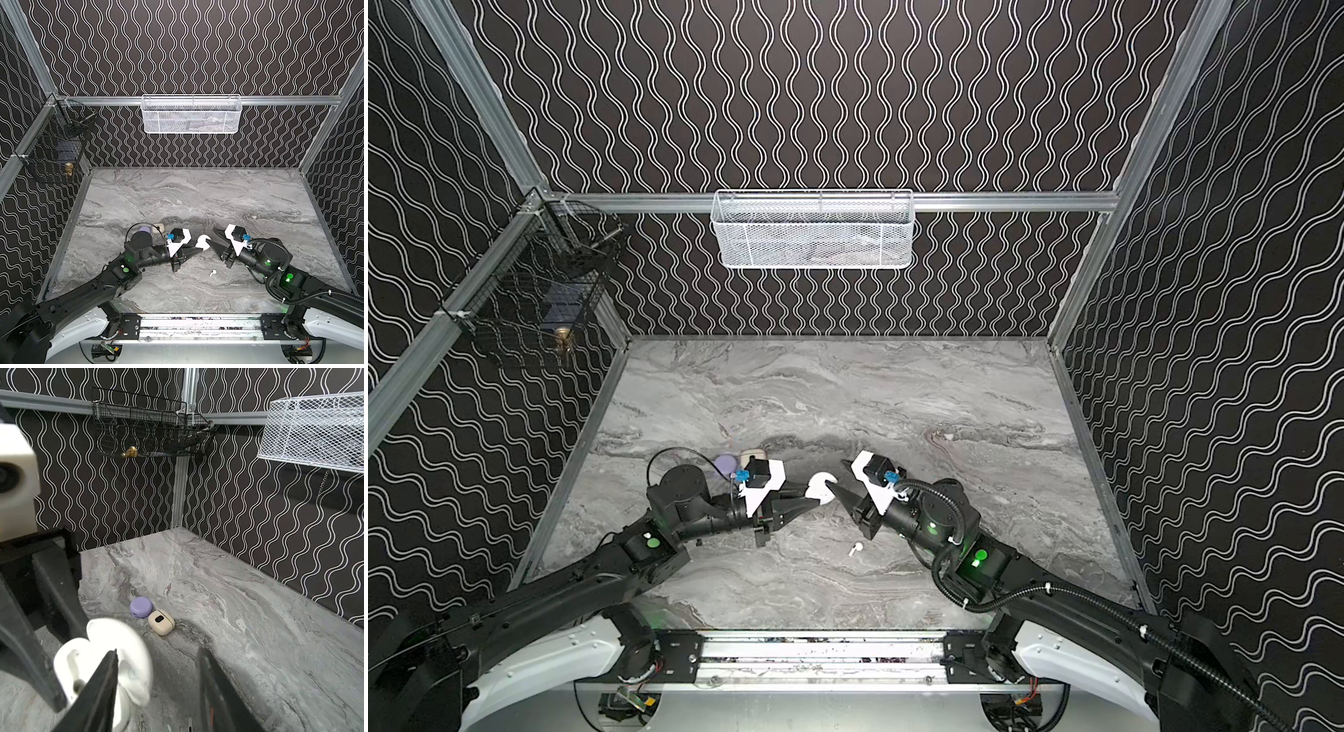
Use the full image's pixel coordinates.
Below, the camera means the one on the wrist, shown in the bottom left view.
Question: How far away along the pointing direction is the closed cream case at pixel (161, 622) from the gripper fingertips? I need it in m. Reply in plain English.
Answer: Along the gripper's pointing direction, the closed cream case at pixel (161, 622) lies ahead of the fingertips by 0.238 m.

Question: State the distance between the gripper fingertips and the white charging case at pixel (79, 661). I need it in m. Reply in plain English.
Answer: Right now, the white charging case at pixel (79, 661) is 0.038 m from the gripper tips.

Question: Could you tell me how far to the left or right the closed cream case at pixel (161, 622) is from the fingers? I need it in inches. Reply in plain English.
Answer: In the left-right direction, the closed cream case at pixel (161, 622) is displaced from the claw by 0.5 in to the right.

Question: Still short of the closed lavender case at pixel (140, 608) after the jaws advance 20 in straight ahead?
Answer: no

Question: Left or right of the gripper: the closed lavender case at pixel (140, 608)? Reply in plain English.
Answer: Relative to the end effector, the closed lavender case at pixel (140, 608) falls on the left.

